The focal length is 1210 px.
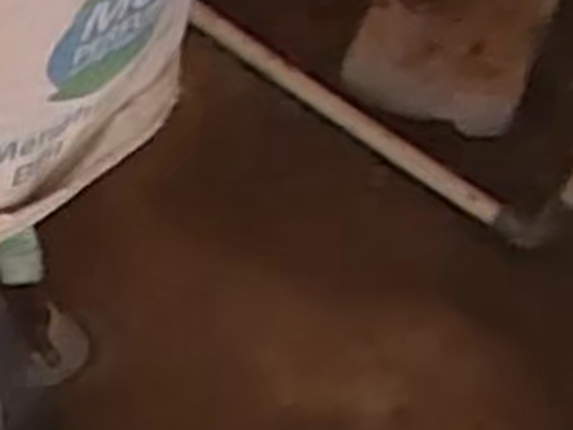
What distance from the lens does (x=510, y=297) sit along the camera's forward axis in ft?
4.56

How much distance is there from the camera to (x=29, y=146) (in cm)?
33.4

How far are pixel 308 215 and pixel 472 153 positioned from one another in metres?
0.26

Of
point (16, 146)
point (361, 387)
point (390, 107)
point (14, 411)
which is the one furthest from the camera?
point (390, 107)

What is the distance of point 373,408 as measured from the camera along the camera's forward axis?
1341 millimetres

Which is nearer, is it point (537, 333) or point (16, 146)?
point (16, 146)

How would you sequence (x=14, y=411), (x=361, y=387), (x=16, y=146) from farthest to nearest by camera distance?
(x=361, y=387) → (x=14, y=411) → (x=16, y=146)

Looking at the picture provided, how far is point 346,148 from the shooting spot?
1.48m

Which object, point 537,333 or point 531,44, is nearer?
point 537,333

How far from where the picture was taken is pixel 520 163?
152.8cm

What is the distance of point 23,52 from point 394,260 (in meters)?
1.14

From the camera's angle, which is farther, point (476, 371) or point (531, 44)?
point (531, 44)

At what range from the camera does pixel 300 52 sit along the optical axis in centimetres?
154.6

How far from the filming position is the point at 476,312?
4.540 ft

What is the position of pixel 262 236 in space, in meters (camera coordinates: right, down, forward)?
(-0.029, 0.025, 1.420)

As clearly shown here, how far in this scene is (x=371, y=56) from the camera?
5.037ft

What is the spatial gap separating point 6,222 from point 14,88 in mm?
46

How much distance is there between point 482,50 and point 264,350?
0.46m

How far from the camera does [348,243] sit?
142.1cm

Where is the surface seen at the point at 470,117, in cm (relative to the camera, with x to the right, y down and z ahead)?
(21.3, -11.2, 145.7)

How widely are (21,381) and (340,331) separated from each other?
0.75m

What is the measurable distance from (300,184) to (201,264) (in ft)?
0.51

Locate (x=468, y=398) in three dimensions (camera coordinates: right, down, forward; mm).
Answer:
(199, 202, 1347)
